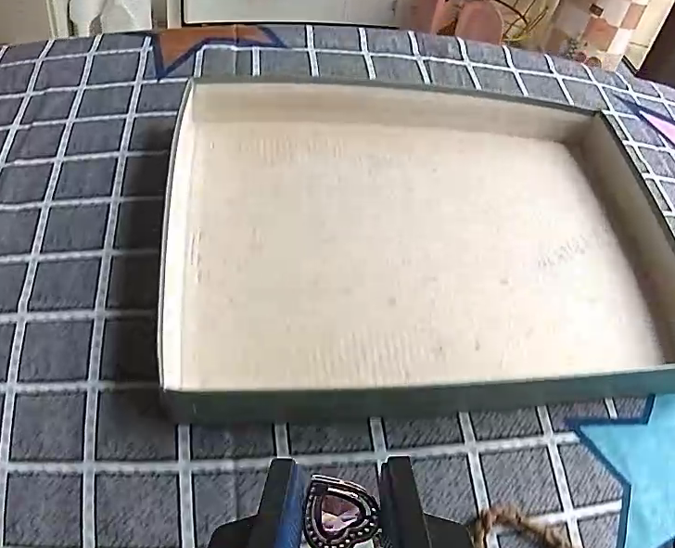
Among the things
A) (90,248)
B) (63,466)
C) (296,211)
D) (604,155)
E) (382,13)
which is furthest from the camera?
(382,13)

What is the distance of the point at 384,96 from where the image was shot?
0.36m

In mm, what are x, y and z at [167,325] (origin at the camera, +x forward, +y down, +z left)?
(234, 21, 72)

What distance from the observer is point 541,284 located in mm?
307

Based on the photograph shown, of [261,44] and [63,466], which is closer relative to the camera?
[63,466]

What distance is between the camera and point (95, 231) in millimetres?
295

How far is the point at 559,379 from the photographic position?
23.8cm

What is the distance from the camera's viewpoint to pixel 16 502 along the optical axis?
203 mm

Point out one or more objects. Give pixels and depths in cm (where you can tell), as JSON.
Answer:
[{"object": "purple heart pendant", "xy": [339, 513], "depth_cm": 12.2}, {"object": "shallow white-lined box", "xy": [189, 214], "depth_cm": 30.6}, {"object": "braided rope bracelet", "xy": [532, 543]}]

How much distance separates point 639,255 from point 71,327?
1.099 ft

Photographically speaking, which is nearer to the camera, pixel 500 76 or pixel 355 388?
pixel 355 388

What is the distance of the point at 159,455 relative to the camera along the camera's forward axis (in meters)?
0.23

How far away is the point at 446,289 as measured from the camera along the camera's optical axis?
0.967ft

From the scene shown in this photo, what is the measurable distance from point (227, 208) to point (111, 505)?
0.17 meters

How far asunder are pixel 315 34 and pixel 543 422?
0.34 meters

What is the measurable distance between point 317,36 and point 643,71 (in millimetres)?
1085

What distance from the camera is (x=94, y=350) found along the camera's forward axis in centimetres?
25.2

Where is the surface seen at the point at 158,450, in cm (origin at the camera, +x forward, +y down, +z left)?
(22.9, 7.4, 7.7)
